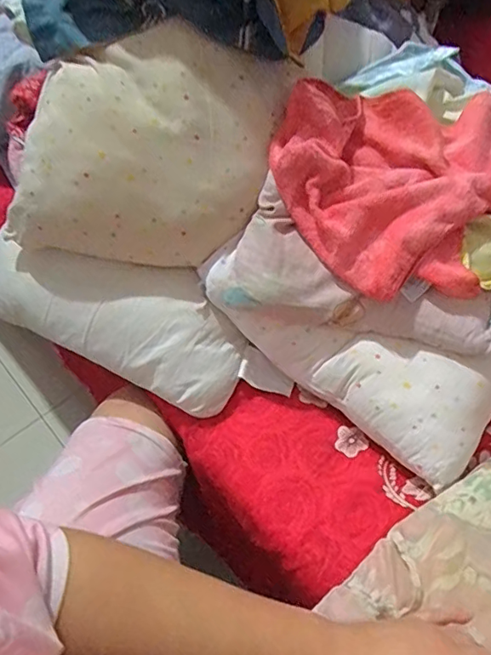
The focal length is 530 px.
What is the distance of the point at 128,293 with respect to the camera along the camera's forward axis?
0.667m

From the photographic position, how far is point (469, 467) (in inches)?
23.90

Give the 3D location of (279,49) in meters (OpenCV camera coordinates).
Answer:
(0.038, -0.311, 0.596)

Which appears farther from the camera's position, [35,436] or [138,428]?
[35,436]

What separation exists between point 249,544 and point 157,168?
0.445 metres

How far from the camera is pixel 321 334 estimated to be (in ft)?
2.077

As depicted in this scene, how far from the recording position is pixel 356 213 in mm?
587

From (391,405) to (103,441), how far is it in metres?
0.342

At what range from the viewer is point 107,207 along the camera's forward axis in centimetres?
61.6

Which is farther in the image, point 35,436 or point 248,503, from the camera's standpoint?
point 35,436

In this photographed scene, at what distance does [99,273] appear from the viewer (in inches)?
26.04

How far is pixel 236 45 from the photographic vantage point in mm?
600

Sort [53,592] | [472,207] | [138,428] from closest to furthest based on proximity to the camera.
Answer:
[53,592] < [472,207] < [138,428]

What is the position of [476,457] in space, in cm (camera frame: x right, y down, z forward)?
(27.4, 15.5, 62.2)

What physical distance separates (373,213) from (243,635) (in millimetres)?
431

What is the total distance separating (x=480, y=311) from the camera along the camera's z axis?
0.601m

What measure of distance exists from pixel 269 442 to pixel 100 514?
212 millimetres

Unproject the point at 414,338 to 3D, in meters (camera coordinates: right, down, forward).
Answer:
(0.195, 0.012, 0.605)

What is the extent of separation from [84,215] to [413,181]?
0.380 m

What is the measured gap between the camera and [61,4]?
0.622m

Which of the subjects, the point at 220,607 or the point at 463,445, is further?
the point at 463,445

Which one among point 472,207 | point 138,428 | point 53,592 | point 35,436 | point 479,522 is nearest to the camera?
point 53,592

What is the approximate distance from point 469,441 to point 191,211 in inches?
16.40
